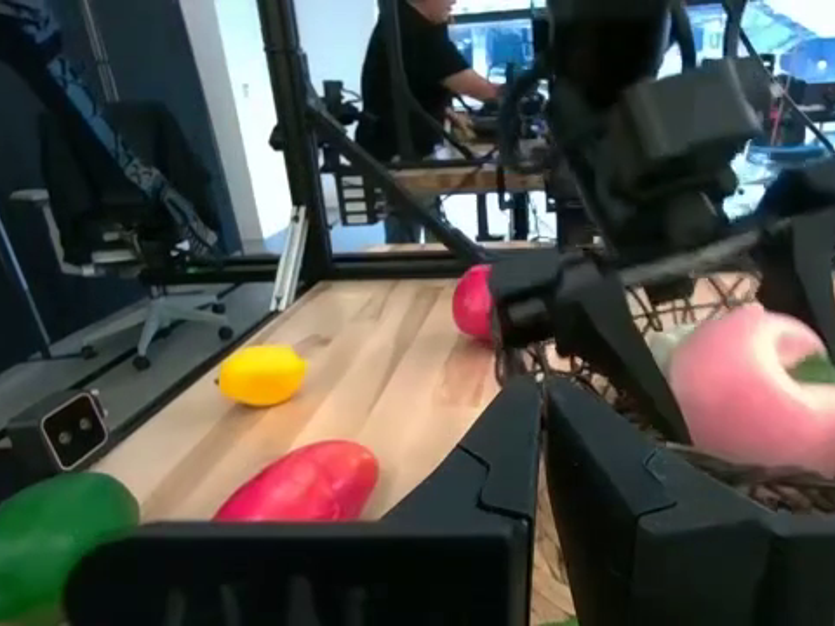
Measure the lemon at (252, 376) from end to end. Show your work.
True span ≈ 6.5 cm
Edges: (220, 376), (303, 376)
Span in the image = 303 - 220 = 83 px
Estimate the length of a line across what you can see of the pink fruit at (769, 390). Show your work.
True span ≈ 5.7 cm
Edges: (755, 464), (784, 317)
Span in the image = sqrt((784 - 755)^2 + (464 - 317)^2) = 150 px
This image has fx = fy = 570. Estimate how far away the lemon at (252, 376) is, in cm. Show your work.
Depth = focal length * true span / span in the image = 570 * 6.5 / 83 = 44.6 cm
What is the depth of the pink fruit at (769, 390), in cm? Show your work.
Depth = focal length * true span / span in the image = 570 * 5.7 / 150 = 21.7 cm
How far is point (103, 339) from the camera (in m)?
2.920
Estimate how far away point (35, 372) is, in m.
2.608
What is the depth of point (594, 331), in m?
0.235
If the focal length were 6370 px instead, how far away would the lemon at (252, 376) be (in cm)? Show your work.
Depth = focal length * true span / span in the image = 6370 * 6.5 / 83 = 498.9 cm
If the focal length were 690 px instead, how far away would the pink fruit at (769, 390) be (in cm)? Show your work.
Depth = focal length * true span / span in the image = 690 * 5.7 / 150 = 26.2 cm
